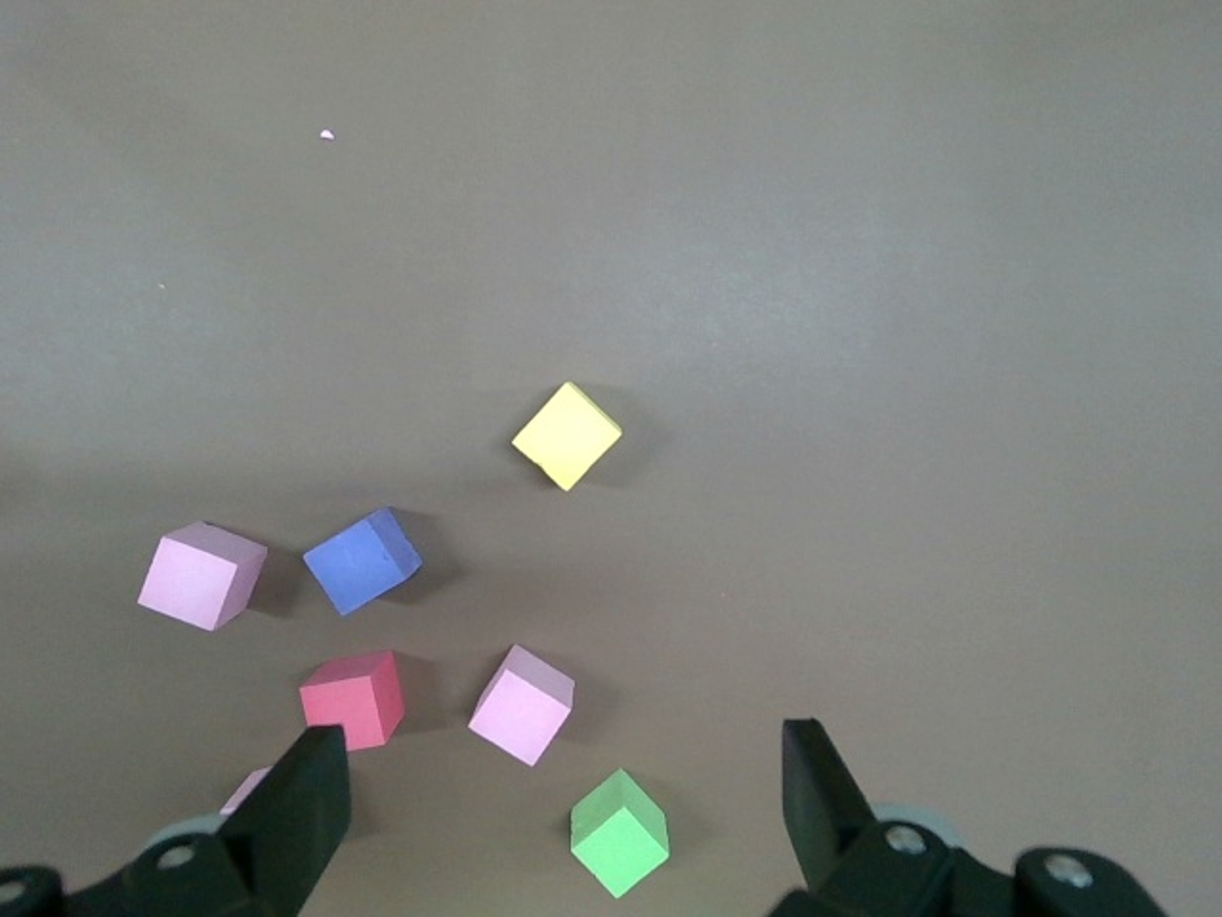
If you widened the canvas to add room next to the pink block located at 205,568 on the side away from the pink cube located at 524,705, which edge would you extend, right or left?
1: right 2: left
2
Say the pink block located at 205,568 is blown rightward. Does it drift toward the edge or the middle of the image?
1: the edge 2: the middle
2
